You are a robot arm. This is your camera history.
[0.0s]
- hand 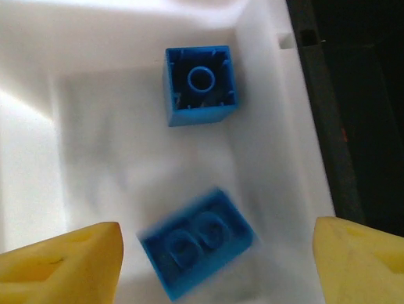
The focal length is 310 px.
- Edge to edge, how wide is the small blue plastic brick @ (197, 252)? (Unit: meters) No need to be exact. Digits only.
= 0.03
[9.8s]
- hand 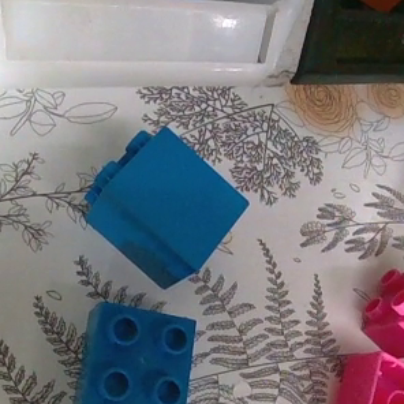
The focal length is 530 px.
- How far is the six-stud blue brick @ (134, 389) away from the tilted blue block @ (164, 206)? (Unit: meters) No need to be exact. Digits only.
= 0.06
